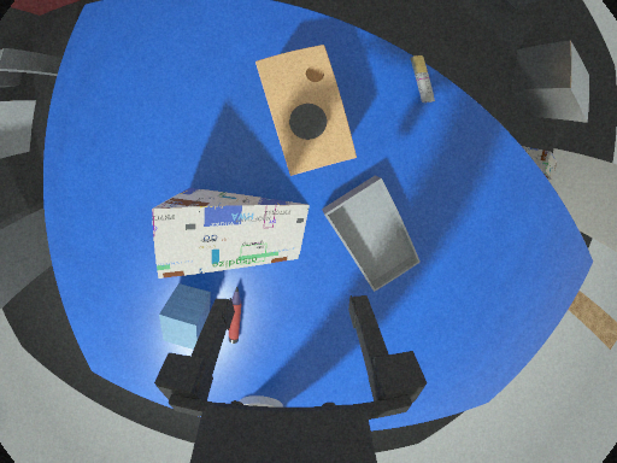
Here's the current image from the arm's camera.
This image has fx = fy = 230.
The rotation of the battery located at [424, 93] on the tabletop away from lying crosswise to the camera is 75°.
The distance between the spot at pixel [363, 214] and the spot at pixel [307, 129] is 4.6 inches.
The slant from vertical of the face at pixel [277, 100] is 90°.
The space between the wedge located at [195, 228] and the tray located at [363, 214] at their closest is 0.5 inches.
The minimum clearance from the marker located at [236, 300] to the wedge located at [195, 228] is 1.7 inches.
